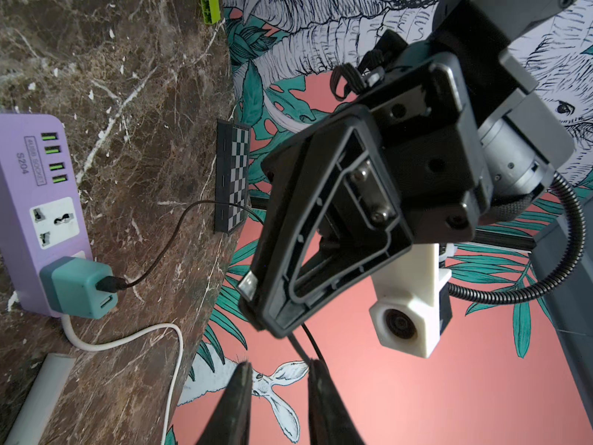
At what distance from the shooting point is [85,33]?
0.750 feet

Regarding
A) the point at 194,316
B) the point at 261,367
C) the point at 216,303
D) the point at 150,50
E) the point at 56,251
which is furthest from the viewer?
the point at 216,303

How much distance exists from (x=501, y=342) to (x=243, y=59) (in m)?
0.941

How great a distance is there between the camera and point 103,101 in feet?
0.837

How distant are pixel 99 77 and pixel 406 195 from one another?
0.317 metres

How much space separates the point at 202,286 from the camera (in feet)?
1.877

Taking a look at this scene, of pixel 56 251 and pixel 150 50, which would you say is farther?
pixel 150 50

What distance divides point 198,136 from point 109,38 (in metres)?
0.209

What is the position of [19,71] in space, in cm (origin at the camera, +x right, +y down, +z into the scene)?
(-21.6, -11.0, 18.0)

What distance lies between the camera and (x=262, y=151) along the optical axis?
2.532 ft

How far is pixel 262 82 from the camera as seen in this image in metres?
0.627

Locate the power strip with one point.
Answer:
(4,193)

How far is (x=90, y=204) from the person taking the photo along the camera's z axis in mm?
256

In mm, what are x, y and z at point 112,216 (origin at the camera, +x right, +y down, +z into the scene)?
(-224, -7, 286)

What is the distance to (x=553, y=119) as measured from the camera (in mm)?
143

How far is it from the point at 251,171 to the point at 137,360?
1.965ft

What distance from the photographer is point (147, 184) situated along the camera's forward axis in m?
0.339

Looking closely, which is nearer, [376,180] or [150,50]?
[376,180]
